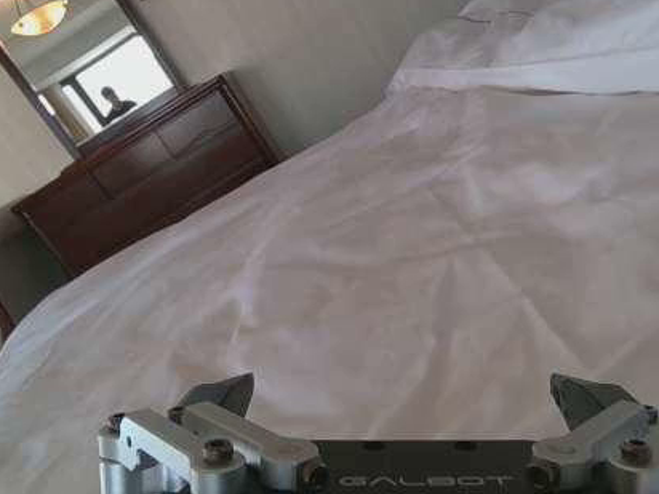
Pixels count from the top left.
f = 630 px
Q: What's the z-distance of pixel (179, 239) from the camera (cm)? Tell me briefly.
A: Pixel (179, 239) lies at roughly 125.4 centimeters from the camera.
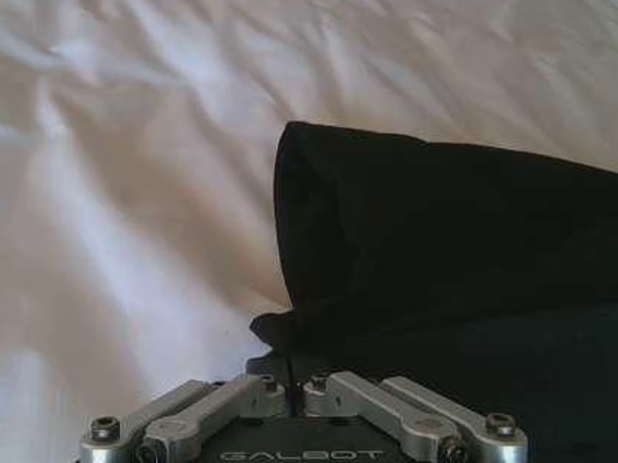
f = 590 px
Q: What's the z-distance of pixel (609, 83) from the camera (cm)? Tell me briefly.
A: Pixel (609, 83) lies at roughly 54.7 centimeters from the camera.
